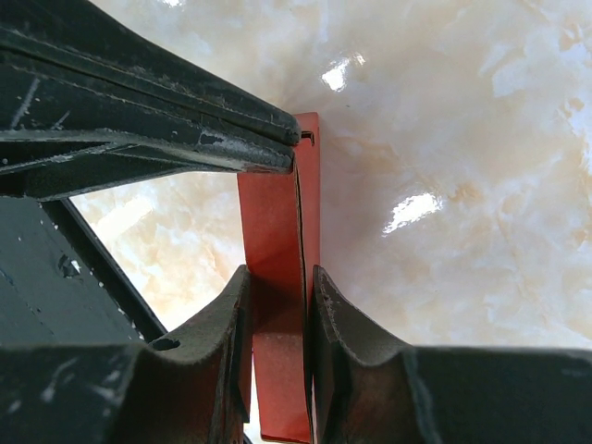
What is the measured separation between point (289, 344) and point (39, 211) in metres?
0.206

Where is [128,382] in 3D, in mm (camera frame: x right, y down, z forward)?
(-15, 14, 31)

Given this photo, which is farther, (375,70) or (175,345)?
(375,70)

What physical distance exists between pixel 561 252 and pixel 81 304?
11.76 inches

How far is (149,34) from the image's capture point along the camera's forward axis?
0.603ft

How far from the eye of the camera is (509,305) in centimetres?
19.8

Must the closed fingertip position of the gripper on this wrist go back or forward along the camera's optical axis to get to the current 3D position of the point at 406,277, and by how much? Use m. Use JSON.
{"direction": "forward", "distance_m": 0.055}

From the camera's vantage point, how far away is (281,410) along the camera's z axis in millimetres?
129

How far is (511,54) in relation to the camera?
158 mm

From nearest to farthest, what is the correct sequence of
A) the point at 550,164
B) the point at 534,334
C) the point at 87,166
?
the point at 87,166, the point at 550,164, the point at 534,334

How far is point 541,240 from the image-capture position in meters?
0.183

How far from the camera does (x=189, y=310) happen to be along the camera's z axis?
241 millimetres

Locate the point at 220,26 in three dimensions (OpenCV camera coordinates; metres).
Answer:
(-0.037, -0.097, 0.176)

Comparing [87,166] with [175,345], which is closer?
[175,345]

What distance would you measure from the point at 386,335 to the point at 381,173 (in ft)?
0.391

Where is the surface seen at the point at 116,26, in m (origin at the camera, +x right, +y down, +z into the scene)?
(-0.031, -0.035, 0.062)

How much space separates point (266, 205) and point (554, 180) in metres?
0.149

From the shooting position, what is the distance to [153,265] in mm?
234

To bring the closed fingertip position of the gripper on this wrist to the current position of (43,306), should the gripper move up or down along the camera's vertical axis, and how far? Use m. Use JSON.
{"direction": "down", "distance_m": 0.039}

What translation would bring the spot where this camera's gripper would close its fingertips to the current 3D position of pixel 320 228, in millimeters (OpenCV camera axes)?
(17, -18, 52)

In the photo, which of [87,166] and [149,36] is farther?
[149,36]

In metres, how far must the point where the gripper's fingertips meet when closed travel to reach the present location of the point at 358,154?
0.076

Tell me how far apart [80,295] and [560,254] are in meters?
0.296

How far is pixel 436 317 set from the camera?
0.687 feet

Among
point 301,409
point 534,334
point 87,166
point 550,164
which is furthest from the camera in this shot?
point 534,334

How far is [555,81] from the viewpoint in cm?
15.8

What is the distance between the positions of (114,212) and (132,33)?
18.4 cm
